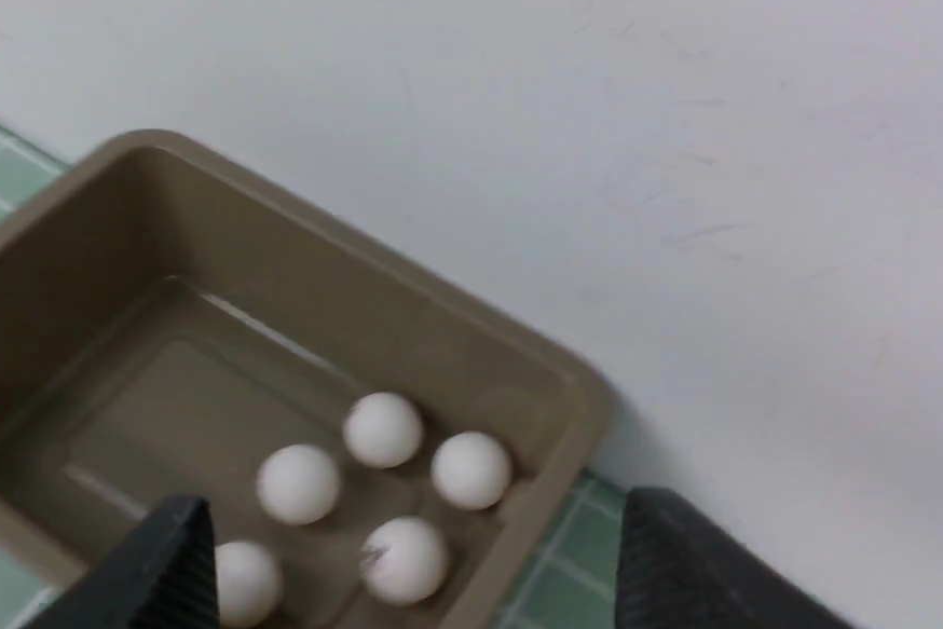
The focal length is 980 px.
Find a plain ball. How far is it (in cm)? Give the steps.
Location: (383, 428)
Edges: (356, 403), (410, 457)
Span in the image = √((410 - 356)² + (457 - 403)²) = 76 px
Actual span ≈ 3.9 cm
Distance = focal length × actual span / span in the image = 980 × 3.9 / 76 = 50.3 cm
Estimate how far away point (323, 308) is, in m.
0.511
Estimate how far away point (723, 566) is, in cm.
9.4
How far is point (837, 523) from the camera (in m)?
0.427
